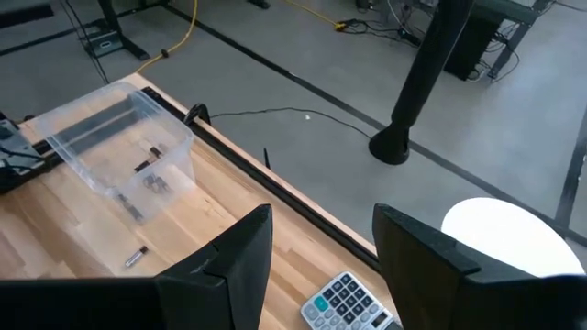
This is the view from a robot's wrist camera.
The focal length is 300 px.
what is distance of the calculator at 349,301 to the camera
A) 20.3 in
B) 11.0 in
A
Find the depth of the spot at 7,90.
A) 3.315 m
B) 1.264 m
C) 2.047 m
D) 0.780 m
C
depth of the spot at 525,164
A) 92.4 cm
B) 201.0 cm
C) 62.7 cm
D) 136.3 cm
B
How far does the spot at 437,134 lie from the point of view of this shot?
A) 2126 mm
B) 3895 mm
A
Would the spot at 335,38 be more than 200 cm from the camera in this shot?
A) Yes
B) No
A
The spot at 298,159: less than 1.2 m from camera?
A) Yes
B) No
B
